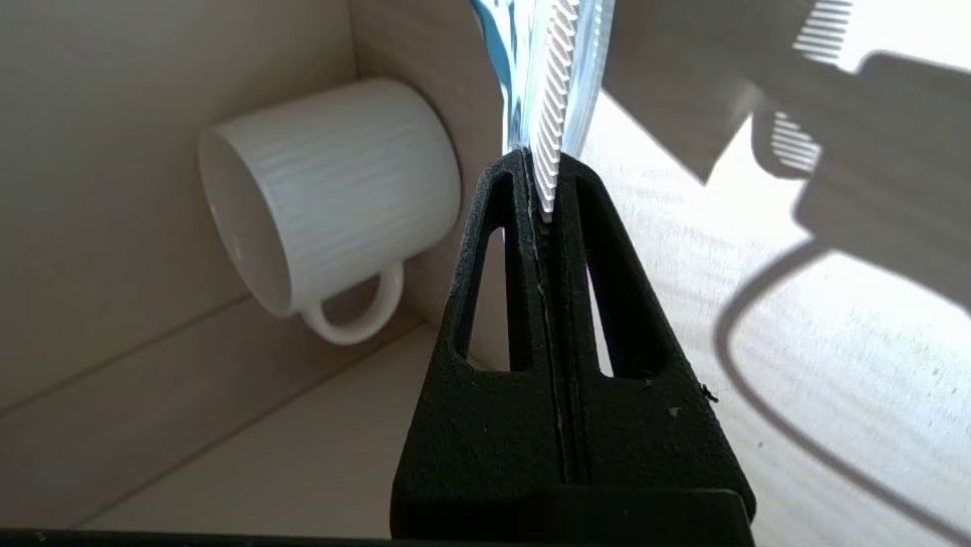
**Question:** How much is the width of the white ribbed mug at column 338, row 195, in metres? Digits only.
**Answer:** 0.123

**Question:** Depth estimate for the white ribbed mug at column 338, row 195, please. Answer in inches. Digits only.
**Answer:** 11.0

